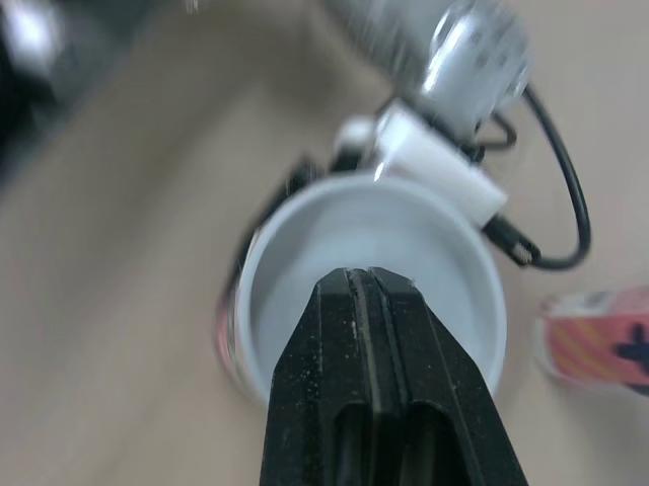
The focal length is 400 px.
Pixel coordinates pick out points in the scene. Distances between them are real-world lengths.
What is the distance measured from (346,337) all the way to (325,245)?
4.7cm

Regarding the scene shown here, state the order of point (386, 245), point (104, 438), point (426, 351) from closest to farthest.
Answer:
point (426, 351) < point (386, 245) < point (104, 438)

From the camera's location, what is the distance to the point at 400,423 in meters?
0.057

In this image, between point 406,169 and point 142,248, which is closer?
point 406,169

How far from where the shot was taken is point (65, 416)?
0.635 ft

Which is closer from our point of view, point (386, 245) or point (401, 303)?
point (401, 303)

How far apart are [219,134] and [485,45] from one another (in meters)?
0.151

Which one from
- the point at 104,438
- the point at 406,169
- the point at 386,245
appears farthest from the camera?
the point at 104,438

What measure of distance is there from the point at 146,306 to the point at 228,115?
0.398 feet

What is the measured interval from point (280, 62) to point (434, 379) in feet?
0.804

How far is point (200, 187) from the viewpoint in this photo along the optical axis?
230 mm

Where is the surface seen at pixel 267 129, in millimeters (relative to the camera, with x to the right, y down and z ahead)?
(-37, -71, 247)

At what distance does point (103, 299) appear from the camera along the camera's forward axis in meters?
0.207

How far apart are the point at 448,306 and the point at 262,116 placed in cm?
18.1

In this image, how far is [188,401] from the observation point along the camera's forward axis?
0.210 meters

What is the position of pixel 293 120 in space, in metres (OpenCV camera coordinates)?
(-0.021, -0.078, 0.253)

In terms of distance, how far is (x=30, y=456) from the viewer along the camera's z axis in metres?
0.187

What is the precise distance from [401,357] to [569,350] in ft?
0.807

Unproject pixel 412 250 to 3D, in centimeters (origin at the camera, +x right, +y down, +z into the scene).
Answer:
(2.5, 0.2, 11.8)

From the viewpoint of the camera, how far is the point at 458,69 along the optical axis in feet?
0.599

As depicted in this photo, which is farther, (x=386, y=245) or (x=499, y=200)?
(x=499, y=200)

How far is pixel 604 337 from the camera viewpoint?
232 mm

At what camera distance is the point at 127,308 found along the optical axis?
20.9 cm
